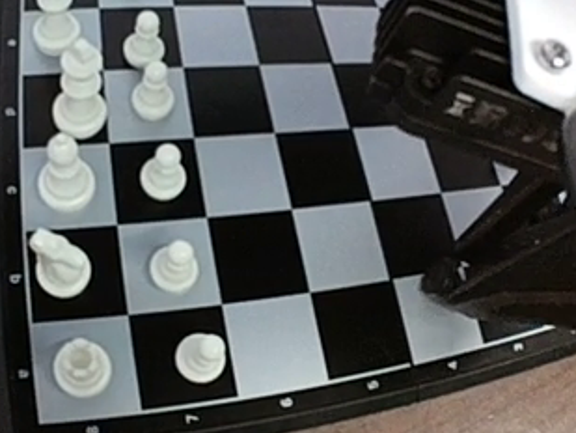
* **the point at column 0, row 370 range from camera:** 0.18m
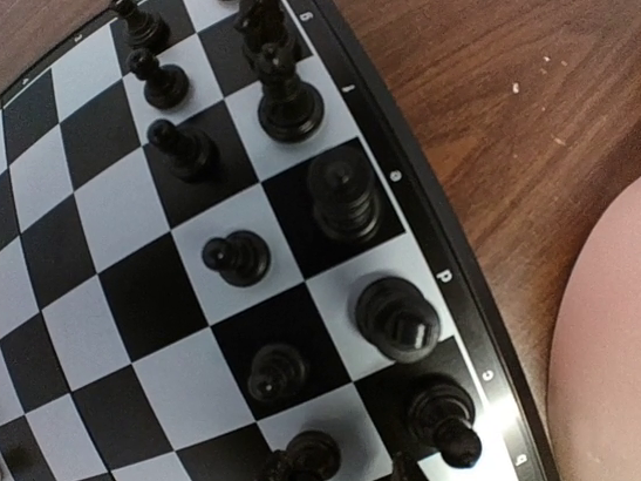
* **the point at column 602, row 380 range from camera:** 0.08m
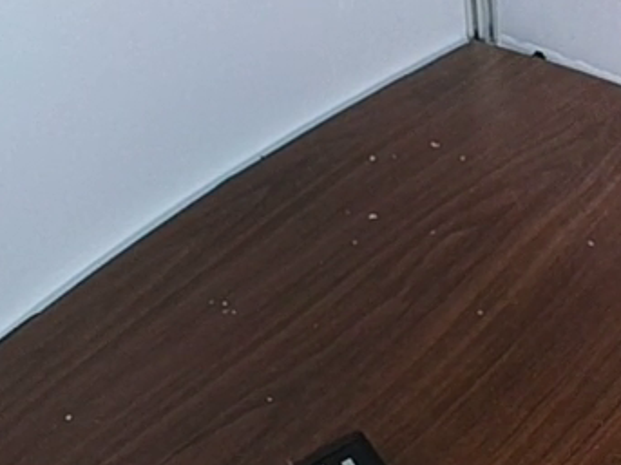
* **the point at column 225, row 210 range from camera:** 0.55m
